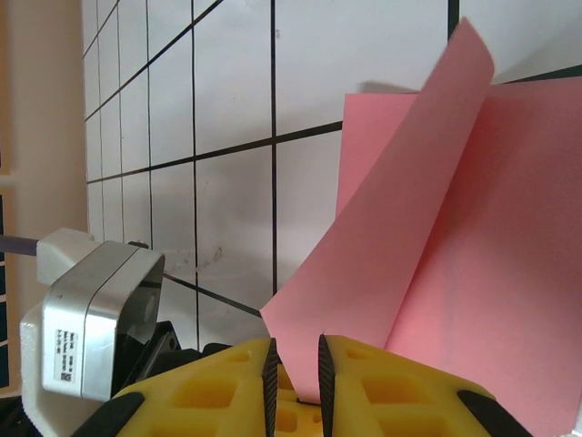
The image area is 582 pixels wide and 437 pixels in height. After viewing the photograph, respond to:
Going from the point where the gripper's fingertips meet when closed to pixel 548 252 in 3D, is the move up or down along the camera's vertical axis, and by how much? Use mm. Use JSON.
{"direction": "up", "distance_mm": 26}

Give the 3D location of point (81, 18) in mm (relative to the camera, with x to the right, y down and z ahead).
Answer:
(-340, -331, 578)

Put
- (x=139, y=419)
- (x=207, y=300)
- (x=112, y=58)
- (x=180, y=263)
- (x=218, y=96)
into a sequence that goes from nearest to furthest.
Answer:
(x=139, y=419) < (x=218, y=96) < (x=207, y=300) < (x=180, y=263) < (x=112, y=58)

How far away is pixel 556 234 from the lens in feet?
0.328

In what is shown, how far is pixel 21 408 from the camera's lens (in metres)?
0.166

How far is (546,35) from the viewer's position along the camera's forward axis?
100 mm

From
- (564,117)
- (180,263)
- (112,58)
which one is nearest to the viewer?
(564,117)

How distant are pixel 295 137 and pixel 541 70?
0.108m

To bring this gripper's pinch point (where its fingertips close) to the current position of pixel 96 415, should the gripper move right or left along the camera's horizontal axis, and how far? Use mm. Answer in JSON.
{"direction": "left", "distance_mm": 33}

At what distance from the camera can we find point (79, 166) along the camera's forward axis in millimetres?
610

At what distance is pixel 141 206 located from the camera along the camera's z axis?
0.375 m

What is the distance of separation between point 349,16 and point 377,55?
0.085 feet

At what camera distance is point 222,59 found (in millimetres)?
237

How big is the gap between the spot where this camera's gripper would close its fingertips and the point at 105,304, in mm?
59

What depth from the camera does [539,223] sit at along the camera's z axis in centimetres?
10.3

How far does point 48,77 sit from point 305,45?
0.591m

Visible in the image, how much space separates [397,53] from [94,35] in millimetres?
538

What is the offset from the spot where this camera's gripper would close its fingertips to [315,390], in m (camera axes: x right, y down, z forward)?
(0.008, 0.036, 0.056)

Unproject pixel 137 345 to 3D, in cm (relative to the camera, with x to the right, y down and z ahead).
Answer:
(-5.9, 4.8, 13.8)

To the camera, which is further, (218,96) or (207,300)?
(207,300)

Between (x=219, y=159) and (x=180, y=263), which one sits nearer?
(x=219, y=159)

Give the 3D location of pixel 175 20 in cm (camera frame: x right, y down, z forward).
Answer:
(-9.5, -16.6, 29.3)

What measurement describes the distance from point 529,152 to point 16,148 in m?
0.688

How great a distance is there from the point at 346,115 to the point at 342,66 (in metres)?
0.023

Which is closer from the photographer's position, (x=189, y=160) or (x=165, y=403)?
(x=165, y=403)

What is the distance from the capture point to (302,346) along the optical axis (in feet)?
0.441

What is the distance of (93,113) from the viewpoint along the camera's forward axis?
532mm
